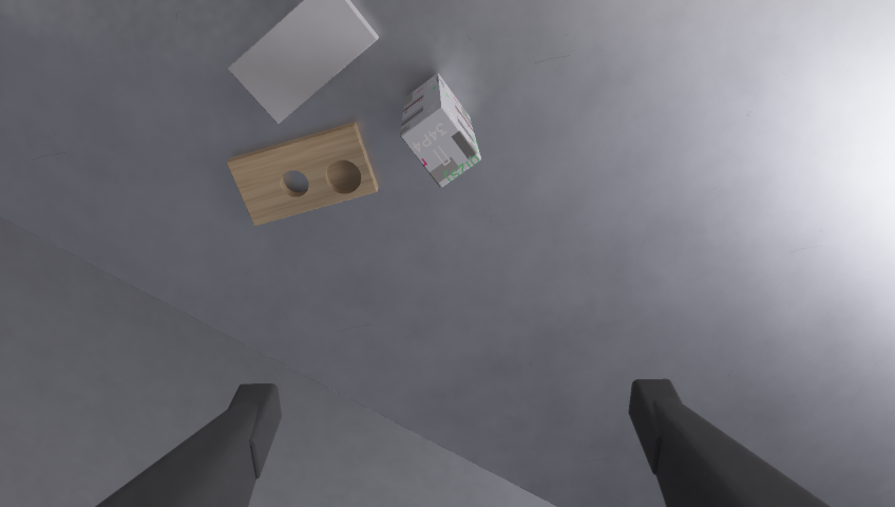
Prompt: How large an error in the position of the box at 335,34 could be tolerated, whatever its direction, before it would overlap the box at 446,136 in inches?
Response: 1.8in.

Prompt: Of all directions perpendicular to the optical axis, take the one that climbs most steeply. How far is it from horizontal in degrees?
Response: 25°.

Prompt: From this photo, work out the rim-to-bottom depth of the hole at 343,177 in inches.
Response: 0.4in.

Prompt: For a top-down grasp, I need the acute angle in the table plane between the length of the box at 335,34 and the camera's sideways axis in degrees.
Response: 38°.

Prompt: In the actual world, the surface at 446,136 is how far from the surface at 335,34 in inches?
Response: 5.3in.

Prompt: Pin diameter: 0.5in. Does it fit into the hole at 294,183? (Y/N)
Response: Y.

